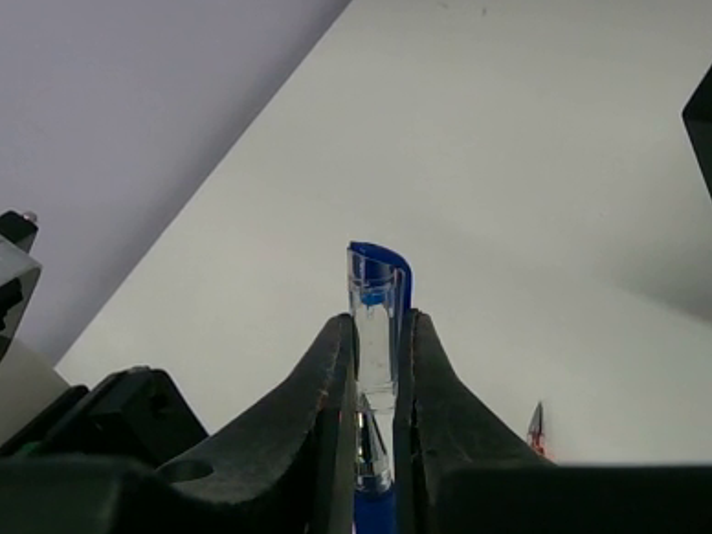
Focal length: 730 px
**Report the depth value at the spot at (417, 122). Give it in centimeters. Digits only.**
56.3

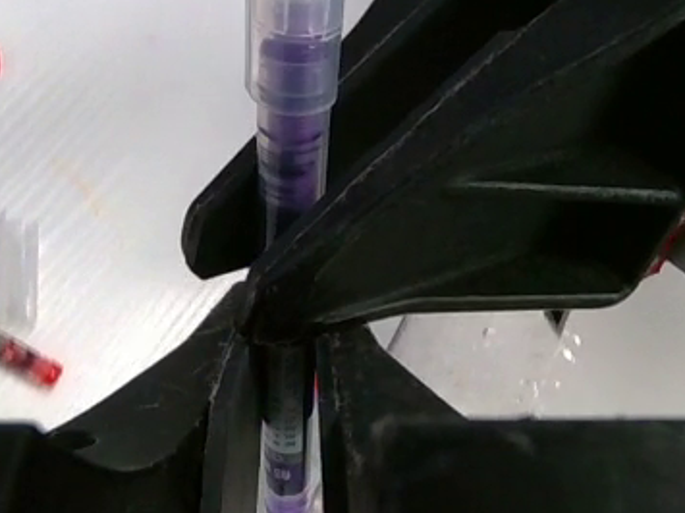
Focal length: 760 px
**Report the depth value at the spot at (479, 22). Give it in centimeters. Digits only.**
12.9

